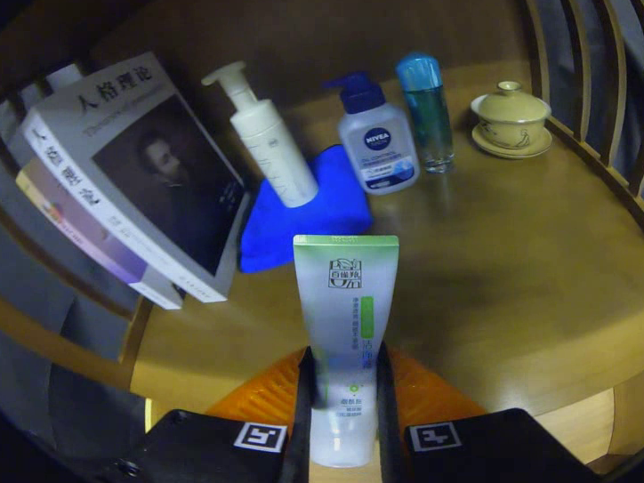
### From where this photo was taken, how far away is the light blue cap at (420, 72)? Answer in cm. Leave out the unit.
17.9

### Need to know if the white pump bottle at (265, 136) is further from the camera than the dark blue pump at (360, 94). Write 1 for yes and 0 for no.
1

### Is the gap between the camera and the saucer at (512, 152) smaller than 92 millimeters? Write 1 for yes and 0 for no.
0

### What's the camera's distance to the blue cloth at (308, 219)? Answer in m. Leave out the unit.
0.269

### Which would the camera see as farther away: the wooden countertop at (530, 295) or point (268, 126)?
point (268, 126)

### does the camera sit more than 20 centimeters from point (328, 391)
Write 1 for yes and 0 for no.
0

